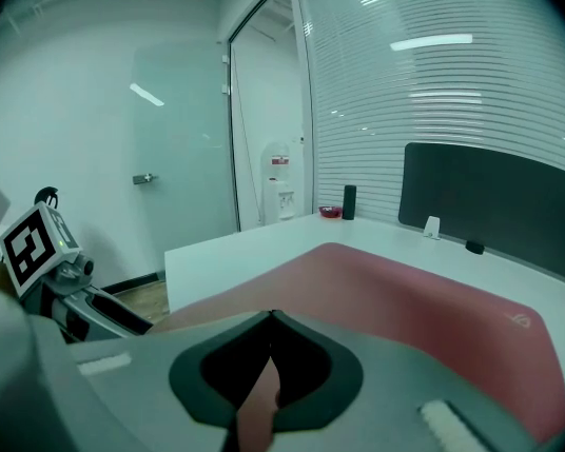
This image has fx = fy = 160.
Which of the two, point (133, 281) or point (287, 176), is further from the camera?
point (287, 176)
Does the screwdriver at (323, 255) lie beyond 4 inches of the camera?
Not in the image.
Locate the mat and estimate the distance from the camera (inches).
(410, 296), 7 inches
